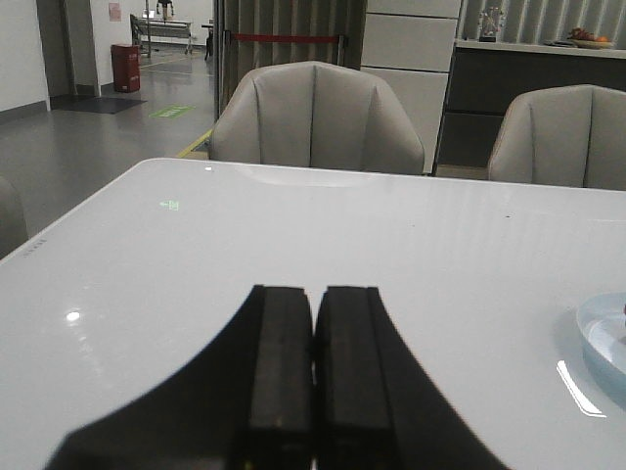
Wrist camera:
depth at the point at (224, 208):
28 inches
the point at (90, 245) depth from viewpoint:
22 inches
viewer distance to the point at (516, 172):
40 inches
